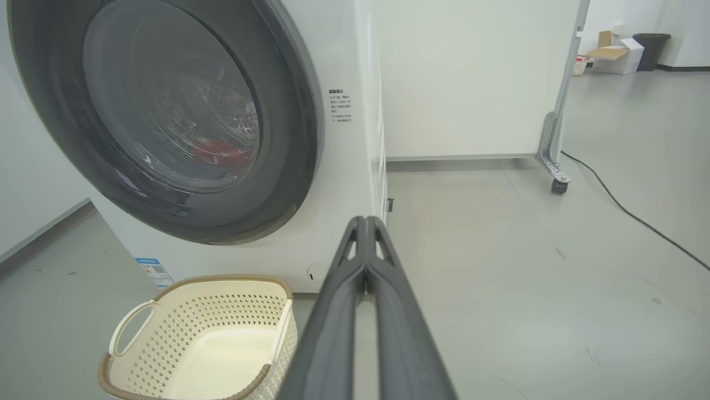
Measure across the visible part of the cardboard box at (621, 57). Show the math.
Actual size: about 31.9 cm
Edge pixels: (595, 49), (638, 63)
Size in pixels = sqrt((638 - 595)^2 + (63 - 49)^2) = 45 px
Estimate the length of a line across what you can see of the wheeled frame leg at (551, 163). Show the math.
Actual size: about 23.3 cm
Edge pixels: (543, 123), (558, 193)
Size in pixels = sqrt((558 - 543)^2 + (193 - 123)^2) = 72 px
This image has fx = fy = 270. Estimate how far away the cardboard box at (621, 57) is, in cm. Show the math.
Distance = focal length * actual size / size in pixels = 270 * 31.9 / 45 = 191.4 cm
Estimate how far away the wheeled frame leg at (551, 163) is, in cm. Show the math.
Distance = focal length * actual size / size in pixels = 270 * 23.3 / 72 = 87.4 cm
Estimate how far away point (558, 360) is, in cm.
45.6
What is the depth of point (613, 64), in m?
1.953
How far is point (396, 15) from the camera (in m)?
0.760
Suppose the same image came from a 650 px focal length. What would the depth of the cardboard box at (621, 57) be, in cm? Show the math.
Distance = focal length * actual size / size in pixels = 650 * 31.9 / 45 = 460.8 cm
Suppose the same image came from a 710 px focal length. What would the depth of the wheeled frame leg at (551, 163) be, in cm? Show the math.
Distance = focal length * actual size / size in pixels = 710 * 23.3 / 72 = 229.8 cm
